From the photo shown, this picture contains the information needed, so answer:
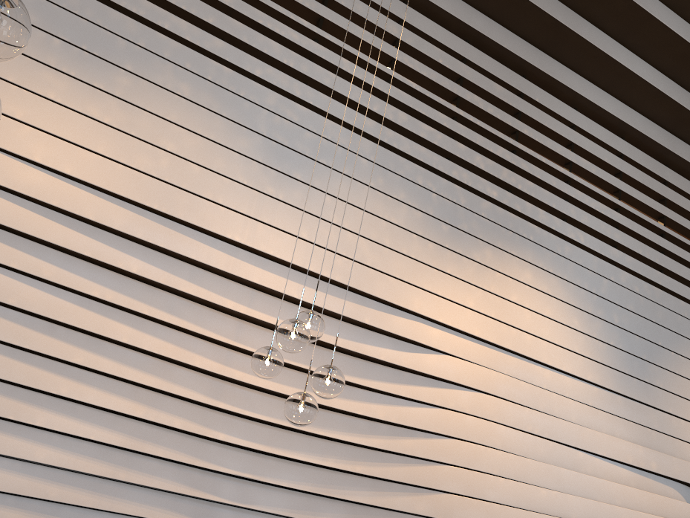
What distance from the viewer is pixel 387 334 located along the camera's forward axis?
4325 mm

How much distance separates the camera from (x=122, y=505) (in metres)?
3.70

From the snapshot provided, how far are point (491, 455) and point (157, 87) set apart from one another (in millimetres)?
3113

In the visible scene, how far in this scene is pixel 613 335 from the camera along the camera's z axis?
522 centimetres

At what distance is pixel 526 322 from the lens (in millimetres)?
4800

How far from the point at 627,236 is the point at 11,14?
5177 mm

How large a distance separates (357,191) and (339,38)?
122 cm

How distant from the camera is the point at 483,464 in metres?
4.28

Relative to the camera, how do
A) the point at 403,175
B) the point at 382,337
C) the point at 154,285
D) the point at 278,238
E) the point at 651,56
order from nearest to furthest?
the point at 154,285
the point at 278,238
the point at 382,337
the point at 403,175
the point at 651,56

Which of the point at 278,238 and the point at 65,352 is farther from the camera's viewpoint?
the point at 278,238

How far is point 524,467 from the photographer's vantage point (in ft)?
14.4

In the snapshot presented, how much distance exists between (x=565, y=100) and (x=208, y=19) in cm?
315

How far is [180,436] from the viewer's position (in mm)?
3882

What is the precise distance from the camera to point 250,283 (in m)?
3.94

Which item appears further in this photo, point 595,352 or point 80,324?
point 595,352

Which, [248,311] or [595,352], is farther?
[595,352]

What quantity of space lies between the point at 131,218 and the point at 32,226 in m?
0.49

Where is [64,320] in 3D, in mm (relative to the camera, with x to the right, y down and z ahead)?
(-1482, 326, 3440)

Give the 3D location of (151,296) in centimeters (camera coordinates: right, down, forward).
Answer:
(-109, 21, 370)

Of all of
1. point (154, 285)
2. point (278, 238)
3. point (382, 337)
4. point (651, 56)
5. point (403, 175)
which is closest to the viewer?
point (154, 285)

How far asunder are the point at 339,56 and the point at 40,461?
313 cm

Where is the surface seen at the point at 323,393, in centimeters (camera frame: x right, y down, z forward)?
(-10, 64, 307)

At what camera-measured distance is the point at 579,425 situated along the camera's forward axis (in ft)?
15.6
